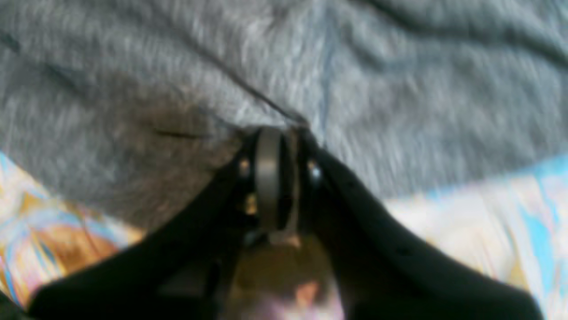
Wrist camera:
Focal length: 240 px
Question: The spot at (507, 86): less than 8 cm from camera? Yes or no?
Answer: No.

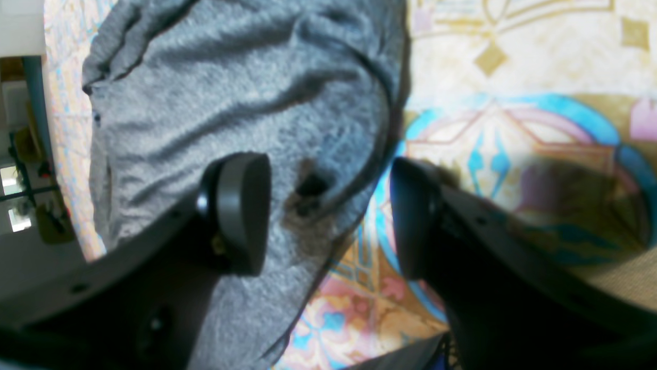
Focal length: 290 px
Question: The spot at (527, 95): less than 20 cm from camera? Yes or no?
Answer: Yes.

